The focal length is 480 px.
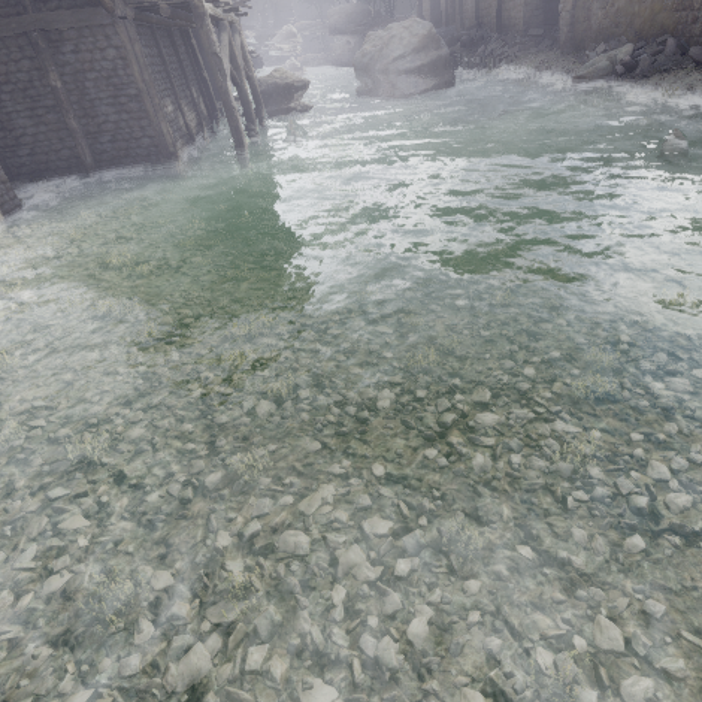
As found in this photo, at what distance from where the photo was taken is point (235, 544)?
4121 millimetres

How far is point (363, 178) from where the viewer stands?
45.0 feet

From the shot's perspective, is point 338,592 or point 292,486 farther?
point 292,486

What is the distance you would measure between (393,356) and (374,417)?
110cm

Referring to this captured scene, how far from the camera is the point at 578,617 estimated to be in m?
3.18

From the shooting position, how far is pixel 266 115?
975 inches

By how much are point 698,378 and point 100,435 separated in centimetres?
652

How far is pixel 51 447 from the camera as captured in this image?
17.9 feet

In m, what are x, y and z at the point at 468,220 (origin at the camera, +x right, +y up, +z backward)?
(2.53, 2.79, -9.92)

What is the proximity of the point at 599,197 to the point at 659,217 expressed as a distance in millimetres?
1654

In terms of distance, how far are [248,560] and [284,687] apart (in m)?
1.02

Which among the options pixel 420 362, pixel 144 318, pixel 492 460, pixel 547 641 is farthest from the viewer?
pixel 144 318

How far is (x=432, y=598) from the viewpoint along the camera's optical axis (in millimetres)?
3449

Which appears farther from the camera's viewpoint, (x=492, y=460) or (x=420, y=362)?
(x=420, y=362)

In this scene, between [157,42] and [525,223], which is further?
[157,42]

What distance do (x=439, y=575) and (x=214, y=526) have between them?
77.4 inches

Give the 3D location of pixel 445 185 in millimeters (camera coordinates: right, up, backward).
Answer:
(2516, 4313, -12195)

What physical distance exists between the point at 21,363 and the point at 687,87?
20.0 metres

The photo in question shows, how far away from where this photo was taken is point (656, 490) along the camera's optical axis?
3.83m

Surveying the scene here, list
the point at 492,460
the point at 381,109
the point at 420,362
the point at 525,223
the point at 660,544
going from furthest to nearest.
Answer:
1. the point at 381,109
2. the point at 525,223
3. the point at 420,362
4. the point at 492,460
5. the point at 660,544

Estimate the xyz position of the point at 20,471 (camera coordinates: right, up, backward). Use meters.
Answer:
(-3.32, -1.21, -5.22)

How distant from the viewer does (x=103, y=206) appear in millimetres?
13493

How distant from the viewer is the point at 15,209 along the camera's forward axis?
1299 cm
